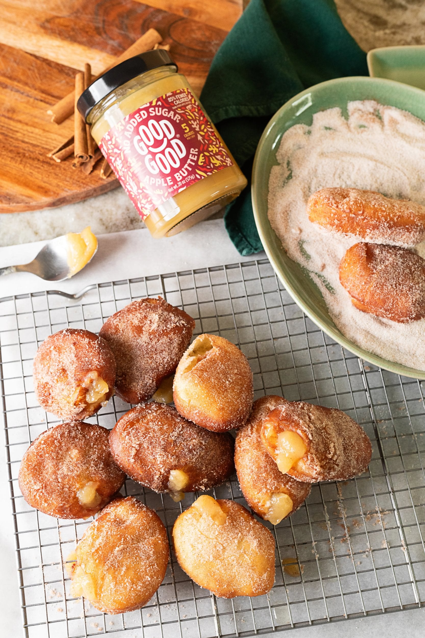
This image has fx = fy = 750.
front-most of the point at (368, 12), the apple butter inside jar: apple butter inside jar
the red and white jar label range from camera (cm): 52
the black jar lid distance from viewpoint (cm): 51
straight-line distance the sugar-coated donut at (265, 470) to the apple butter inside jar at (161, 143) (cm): 23
